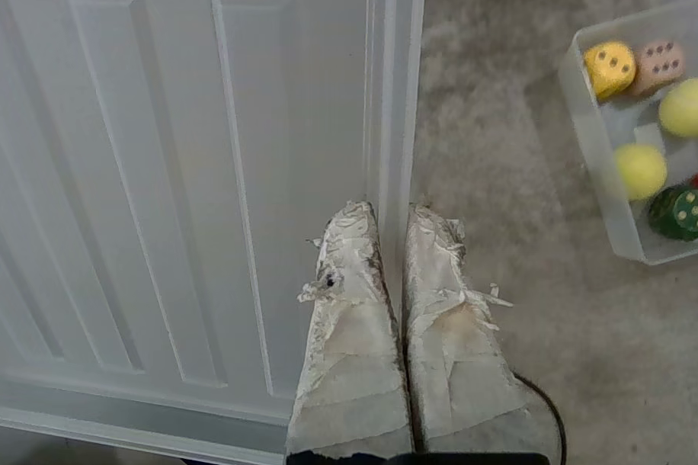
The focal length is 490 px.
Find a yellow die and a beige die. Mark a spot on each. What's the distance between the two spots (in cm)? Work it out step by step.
Yellow die: pixel (609, 61), depth ~ 53.7 cm
Beige die: pixel (661, 59), depth ~ 53.5 cm
Gap across the image ~ 5.6 cm
Depth gap = 53.7 - 53.5 = 0.2 cm
Total distance = sqrt(gap across the image**2 + depth gap**2) = sqrt(5.6**2 + 0.2**2) = 5.6 cm
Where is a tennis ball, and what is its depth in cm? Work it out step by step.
Position in the image: (640, 161)
Edges: (634, 143), (652, 194)
Size in pixels = sqrt((652 - 634)**2 + (194 - 143)**2) = 54 px
Actual size ~ 5.9 cm
Distance = focal length * actual size / size in pixels = 490 * 5.9 / 54 = 53.5 cm
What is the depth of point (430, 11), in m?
0.61
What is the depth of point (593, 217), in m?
0.58
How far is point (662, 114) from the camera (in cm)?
55.4
